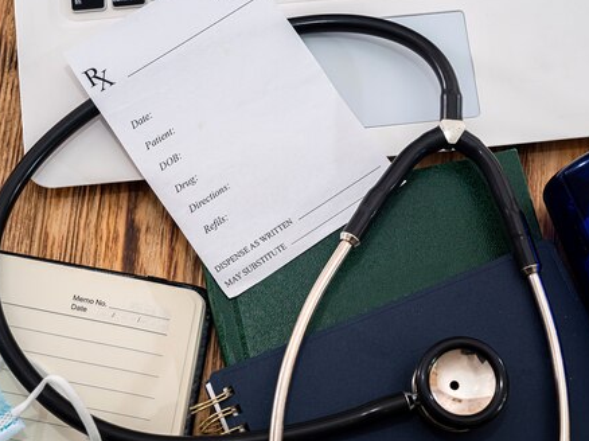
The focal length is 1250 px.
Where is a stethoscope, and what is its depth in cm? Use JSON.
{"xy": [435, 378], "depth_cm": 55.7}
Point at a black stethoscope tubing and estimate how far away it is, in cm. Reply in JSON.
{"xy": [354, 229], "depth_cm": 57.5}
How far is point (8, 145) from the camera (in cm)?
61.6
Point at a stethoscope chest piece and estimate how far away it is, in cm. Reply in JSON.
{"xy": [460, 383], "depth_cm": 55.8}
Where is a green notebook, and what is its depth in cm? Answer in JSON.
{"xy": [383, 258], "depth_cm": 59.8}
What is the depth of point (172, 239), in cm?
61.2
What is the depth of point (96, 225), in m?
0.611
